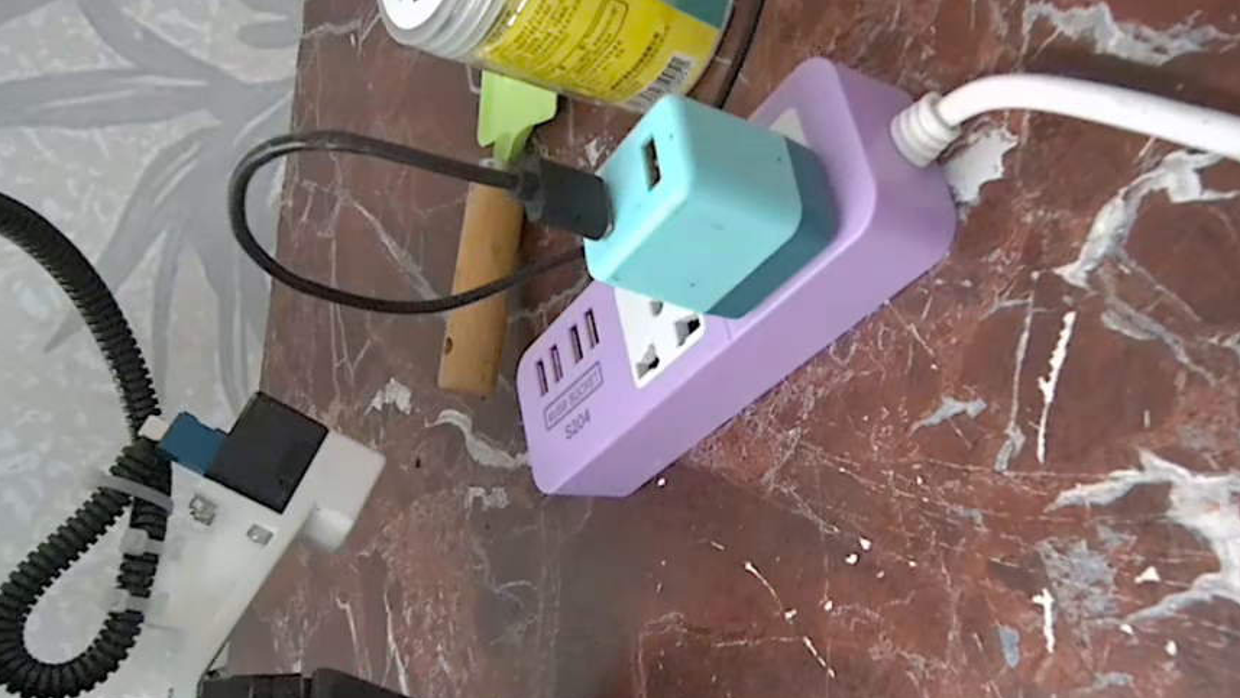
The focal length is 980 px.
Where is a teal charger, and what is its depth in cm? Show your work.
Location: (727, 209)
Edge pixels: (601, 176), (819, 251)
Apparent size = √((819 − 601)² + (251 − 176)²) = 231 px
Physical size ≈ 5.2 cm
Distance from the camera = focal length × physical size / apparent size = 980 × 5.2 / 231 = 22.1 cm
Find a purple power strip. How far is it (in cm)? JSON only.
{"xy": [611, 432], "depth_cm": 29.3}
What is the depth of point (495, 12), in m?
0.272
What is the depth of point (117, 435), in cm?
65.7
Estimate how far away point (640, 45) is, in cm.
30.3
